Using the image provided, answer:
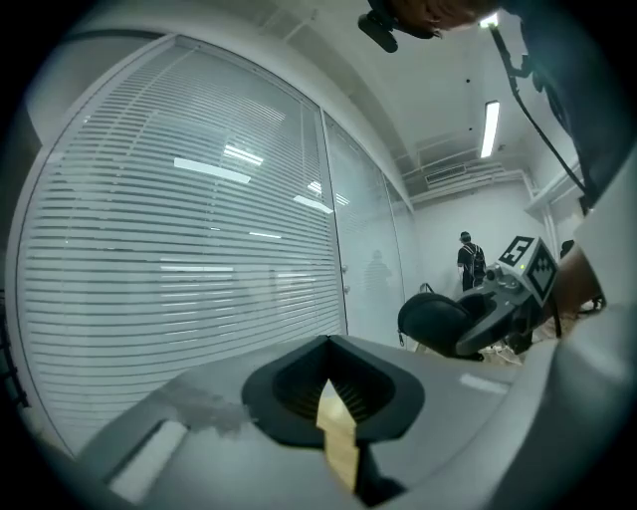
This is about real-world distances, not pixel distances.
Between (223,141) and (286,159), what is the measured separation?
25.5 cm

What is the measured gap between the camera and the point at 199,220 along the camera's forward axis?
315 millimetres

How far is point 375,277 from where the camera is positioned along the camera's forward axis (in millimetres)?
976

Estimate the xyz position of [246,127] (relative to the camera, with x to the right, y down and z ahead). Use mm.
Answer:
(-285, -486, 430)

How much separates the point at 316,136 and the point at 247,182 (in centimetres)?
59.5

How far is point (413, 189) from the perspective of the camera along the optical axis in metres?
2.962

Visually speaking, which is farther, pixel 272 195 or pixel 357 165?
pixel 357 165

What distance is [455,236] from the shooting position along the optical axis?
249.8cm

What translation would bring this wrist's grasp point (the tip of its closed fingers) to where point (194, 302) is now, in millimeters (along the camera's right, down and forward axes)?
(-306, 57, 173)

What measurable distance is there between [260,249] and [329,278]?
1.052 feet

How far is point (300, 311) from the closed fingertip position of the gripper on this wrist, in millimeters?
420

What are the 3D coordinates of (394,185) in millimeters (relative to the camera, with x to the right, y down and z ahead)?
(1074, -1031, 1981)

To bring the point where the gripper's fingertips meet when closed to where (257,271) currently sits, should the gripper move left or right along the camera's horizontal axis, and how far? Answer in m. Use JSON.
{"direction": "left", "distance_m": 0.194}

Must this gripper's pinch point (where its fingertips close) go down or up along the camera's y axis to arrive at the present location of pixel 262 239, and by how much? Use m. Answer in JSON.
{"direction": "up", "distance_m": 0.102}

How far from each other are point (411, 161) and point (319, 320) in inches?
141.54

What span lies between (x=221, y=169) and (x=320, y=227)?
0.429 meters

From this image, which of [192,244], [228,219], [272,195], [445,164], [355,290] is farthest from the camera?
[445,164]

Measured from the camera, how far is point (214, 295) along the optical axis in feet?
1.048

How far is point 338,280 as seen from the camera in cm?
67.6

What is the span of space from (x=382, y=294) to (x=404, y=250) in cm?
92.3

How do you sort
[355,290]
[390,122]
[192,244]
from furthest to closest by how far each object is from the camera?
[390,122], [355,290], [192,244]

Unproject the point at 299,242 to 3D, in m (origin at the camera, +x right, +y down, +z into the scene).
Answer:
(-0.083, -0.047, 0.544)

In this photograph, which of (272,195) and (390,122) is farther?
(390,122)

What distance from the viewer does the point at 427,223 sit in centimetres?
282.2

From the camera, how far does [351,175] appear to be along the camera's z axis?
98.9 centimetres

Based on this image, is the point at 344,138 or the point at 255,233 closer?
the point at 255,233

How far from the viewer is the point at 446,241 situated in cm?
260.4
